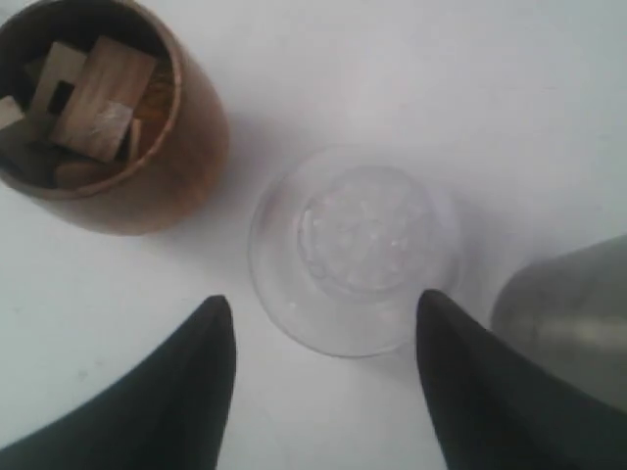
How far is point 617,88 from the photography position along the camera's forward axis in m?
0.236

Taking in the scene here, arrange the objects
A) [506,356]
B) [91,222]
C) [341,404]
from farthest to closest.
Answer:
1. [341,404]
2. [91,222]
3. [506,356]

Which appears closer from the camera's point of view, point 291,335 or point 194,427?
point 194,427

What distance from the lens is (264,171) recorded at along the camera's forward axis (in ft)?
0.737

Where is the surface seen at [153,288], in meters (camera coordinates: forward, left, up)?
(0.212, 0.070, -0.033)

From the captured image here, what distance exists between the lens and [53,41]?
0.168 meters

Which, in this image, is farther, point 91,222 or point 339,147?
point 339,147

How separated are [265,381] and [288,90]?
0.134 metres

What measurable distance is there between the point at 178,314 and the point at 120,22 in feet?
0.388

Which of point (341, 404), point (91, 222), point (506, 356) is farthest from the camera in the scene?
point (341, 404)

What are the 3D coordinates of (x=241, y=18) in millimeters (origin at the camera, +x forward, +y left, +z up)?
(239, 35, 96)

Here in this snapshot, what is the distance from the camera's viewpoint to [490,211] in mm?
224

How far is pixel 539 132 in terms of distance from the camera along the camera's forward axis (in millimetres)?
231

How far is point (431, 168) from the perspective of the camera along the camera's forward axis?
227 millimetres

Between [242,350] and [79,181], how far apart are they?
9.7cm

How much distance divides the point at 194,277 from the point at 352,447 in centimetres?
9.8

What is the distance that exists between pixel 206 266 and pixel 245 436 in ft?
0.239

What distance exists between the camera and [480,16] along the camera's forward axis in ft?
0.791

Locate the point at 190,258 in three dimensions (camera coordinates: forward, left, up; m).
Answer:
(0.216, 0.054, -0.020)

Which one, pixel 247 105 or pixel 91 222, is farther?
pixel 247 105

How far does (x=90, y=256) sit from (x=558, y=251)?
8.25 inches

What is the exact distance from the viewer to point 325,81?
23.4 cm

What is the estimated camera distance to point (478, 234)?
222 millimetres
